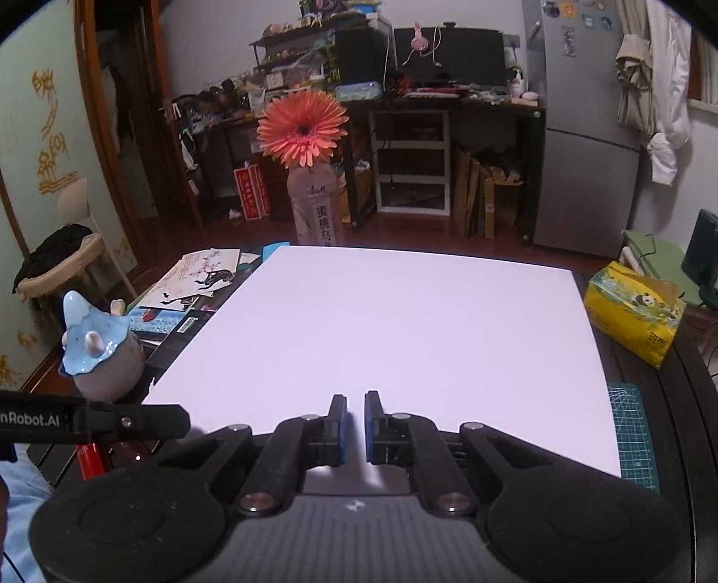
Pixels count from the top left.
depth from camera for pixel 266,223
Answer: 2.078 m
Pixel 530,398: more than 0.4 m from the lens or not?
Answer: no
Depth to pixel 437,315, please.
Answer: 0.227 m
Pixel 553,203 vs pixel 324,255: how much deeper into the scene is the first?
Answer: 1.001 m
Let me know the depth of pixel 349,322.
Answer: 0.232 m
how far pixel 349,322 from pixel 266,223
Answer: 2.052 m
